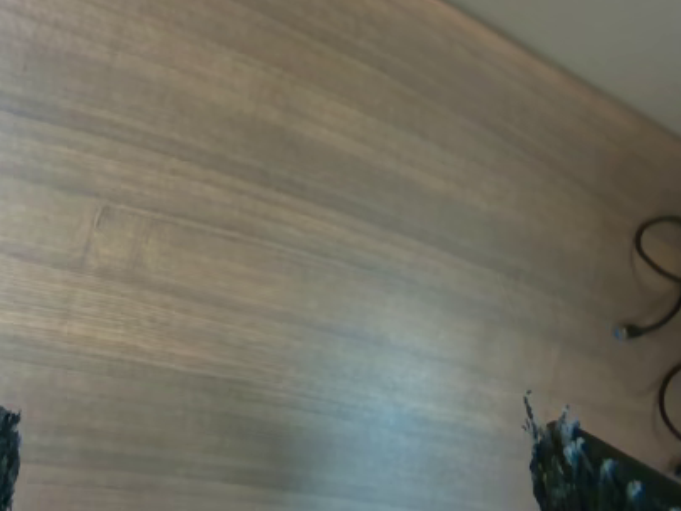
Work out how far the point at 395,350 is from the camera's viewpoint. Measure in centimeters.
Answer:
49.4
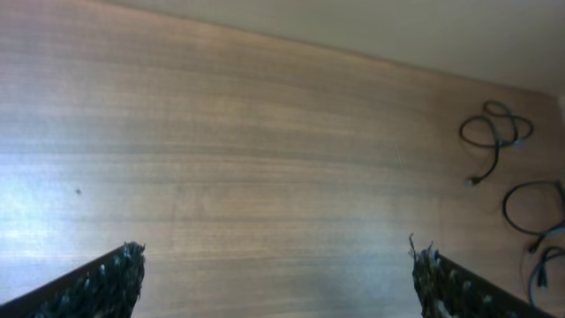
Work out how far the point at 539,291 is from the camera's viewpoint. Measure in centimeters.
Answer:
57.6
